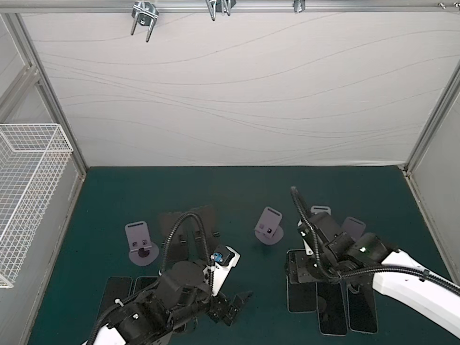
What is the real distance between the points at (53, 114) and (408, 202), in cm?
117.9
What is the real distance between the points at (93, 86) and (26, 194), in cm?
49.0
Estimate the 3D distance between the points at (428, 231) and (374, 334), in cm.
41.5
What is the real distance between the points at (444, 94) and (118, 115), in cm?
100.8
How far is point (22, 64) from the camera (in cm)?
92.8
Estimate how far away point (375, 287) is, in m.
0.558
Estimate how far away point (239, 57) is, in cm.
94.3
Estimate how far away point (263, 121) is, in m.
1.132
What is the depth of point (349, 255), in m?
0.563
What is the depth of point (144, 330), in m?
0.546
